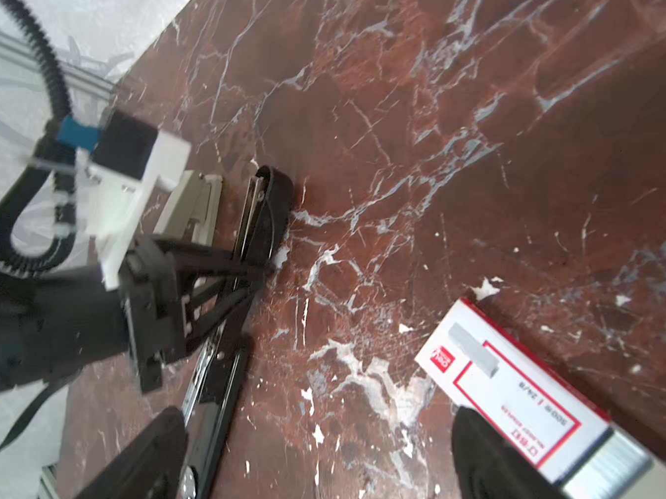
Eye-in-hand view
Someone says the staples @ [515, 390] is nearer to the camera than the stapler @ [219, 415]. Are they right? Answer: yes
Which way should the stapler @ [219, 415] be pushed to move it toward the nearest side edge of the photo, left or right? Answer: left
To slide the stapler @ [219, 415] toward the centre of the photo, which side of it should you push on, right or left? Answer: left
Is it true that the staples @ [515, 390] is closer to the camera than the stapler @ [219, 415]? Answer: yes
Splitting the photo into two halves along a vertical line through the gripper, is the staples @ [515, 390] missing from the right or left part? Answer: left
